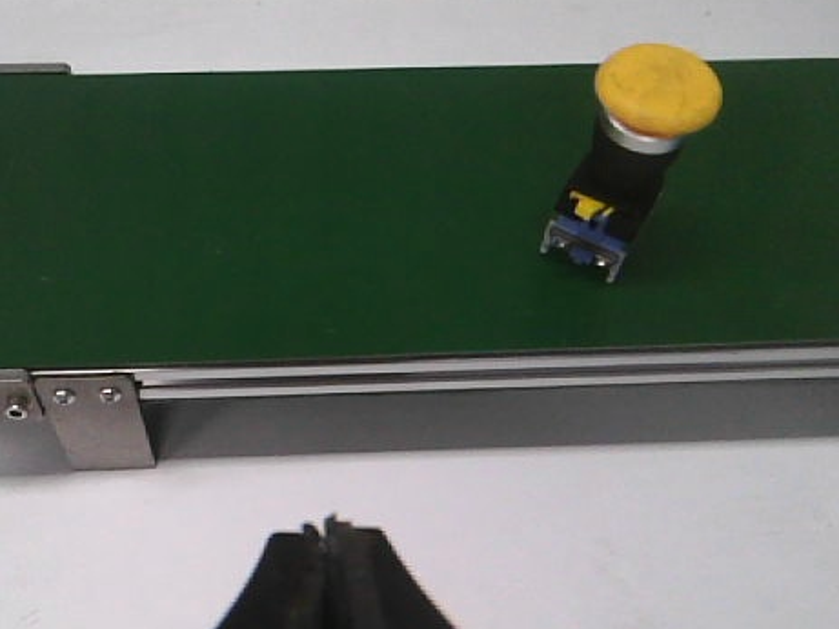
What's the minimum gripper opening that fits around the yellow button at (659, 89) (inches)? Tell me briefly.
In reality, the yellow button at (659, 89) is 1.5 inches wide.

What's the distance to the yellow button at (659, 89) from the camera position (inches)? Tell me briefly.
Looking through the camera, the yellow button at (659, 89) is about 11.0 inches away.

